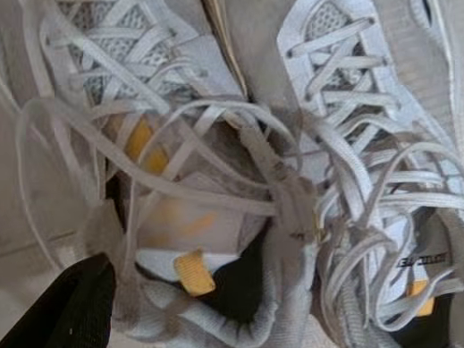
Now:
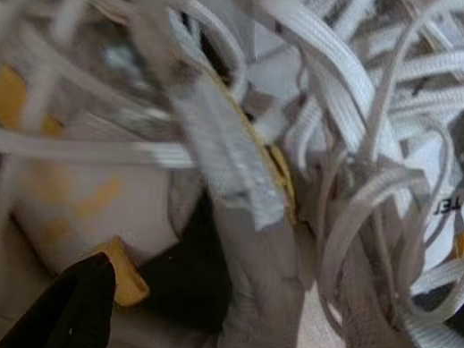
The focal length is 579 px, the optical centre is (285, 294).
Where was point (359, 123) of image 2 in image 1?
[361, 204]
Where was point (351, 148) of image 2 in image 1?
[354, 218]
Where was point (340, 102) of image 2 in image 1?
[351, 190]
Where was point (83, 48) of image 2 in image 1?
[211, 137]
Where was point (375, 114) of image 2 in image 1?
[371, 201]
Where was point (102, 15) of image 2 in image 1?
[225, 121]
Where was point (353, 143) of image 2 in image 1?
[355, 216]
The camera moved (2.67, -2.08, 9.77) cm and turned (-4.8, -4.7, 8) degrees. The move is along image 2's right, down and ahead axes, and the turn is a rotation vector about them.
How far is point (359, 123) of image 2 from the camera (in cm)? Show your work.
Match in image 1: (361, 204)
Lens distortion: small
Corrected for the turn = (361, 204) rotated by (4.8, 4.7, -8) degrees = (394, 139)
Parallax in x = 394 - 359 = 35 px
Pixels from centre = 394 - 285 = 109 px
Depth = (focal length * move right - pixels from centre * move ahead) / parallax = (579 * 2.67 - 109 * 9.77) / 35 = (1545.93 - 1064.93) / 35 = 481 / 35 = 13.7 cm
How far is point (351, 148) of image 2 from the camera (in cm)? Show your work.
Match in image 1: (354, 218)
Lens distortion: small
Corrected for the turn = (354, 218) rotated by (4.8, 4.7, -8) degrees = (389, 154)
Parallax in x = 389 - 351 = 38 px
Pixels from centre = 389 - 285 = 104 px
Depth = (focal length * move right - pixels from centre * move ahead) / parallax = (579 * 2.67 - 104 * 9.77) / 38 = (1545.93 - 1016.08) / 38 = 529.85 / 38 = 13.9 cm
